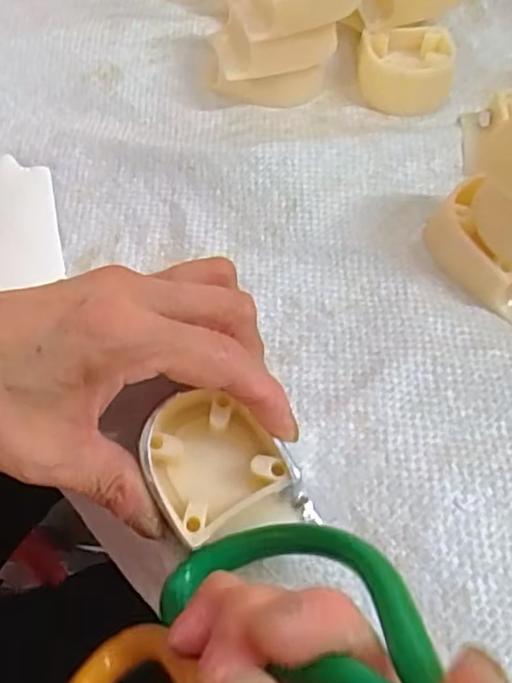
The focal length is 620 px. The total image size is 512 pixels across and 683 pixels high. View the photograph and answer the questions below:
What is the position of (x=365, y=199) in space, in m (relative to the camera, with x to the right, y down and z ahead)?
(0.051, -0.067, 0.298)

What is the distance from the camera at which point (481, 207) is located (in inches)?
10.43

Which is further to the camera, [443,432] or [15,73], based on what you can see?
[15,73]

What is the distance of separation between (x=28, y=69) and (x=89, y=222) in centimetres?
11.6

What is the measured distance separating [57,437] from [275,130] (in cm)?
20.1

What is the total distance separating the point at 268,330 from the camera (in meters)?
0.263

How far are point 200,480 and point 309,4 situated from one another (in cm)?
22.4

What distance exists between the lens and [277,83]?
0.322 meters

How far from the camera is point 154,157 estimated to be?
30.7 cm

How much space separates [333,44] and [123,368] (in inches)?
8.59

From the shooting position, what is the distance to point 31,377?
0.187 meters

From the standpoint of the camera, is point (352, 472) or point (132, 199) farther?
point (132, 199)

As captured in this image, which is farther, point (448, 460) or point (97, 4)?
point (97, 4)

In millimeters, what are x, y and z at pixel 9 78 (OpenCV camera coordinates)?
(-138, -147, 335)

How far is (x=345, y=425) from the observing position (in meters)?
0.241

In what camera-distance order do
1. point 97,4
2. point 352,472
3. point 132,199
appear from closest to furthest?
point 352,472
point 132,199
point 97,4

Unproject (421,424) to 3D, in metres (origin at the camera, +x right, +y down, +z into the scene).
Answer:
(0.062, 0.031, 0.242)

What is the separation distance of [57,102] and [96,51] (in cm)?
3.9

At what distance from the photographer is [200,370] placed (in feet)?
0.645

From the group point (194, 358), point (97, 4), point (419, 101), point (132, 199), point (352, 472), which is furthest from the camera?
point (97, 4)

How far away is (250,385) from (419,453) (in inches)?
2.94

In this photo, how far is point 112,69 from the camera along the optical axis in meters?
0.337

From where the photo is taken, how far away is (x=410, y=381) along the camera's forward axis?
0.250m
